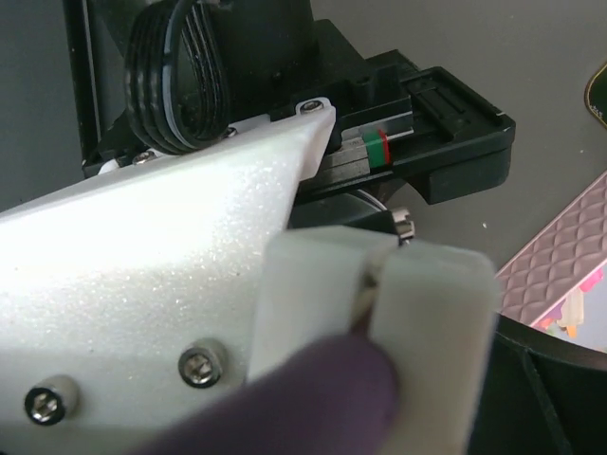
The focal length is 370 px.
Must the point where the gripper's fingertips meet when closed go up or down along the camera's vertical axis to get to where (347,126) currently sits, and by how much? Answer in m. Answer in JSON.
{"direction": "up", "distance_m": 0.045}

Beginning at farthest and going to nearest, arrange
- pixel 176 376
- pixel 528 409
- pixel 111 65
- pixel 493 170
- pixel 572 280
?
pixel 111 65 → pixel 572 280 → pixel 493 170 → pixel 528 409 → pixel 176 376

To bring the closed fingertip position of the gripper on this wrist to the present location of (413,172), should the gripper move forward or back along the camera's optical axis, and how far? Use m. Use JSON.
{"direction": "back", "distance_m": 0.061}

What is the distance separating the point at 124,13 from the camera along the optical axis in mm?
87

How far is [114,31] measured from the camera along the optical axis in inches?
3.75

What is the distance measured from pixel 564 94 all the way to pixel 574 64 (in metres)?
0.015

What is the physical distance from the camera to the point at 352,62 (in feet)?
0.324

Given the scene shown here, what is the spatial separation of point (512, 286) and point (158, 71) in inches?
8.45

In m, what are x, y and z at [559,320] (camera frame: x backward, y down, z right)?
(-0.228, 0.056, 0.159)

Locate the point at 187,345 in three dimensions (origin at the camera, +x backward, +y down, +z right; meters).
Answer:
(-0.043, 0.013, -0.014)

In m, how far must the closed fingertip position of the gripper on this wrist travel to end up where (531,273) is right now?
0.143

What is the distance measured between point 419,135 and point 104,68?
0.622 ft

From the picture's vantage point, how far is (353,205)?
3.43 inches

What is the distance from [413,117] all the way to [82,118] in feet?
0.617

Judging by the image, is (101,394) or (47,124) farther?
(47,124)

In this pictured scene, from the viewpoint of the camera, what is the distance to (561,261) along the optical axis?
0.195m

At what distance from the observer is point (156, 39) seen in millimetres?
70

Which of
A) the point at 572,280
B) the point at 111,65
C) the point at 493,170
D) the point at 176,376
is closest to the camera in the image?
the point at 176,376

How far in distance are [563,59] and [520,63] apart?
0.023 metres

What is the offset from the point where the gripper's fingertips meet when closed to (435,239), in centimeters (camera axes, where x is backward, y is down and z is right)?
(-7.5, -1.5, 8.4)

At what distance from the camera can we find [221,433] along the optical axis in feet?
0.151

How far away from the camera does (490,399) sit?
0.275ft

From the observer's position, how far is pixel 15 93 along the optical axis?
0.197 metres

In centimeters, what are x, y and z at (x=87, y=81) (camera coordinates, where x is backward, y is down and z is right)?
(-20.3, -8.2, -11.9)

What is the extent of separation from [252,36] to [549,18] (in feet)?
0.590

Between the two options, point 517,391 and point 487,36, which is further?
point 487,36
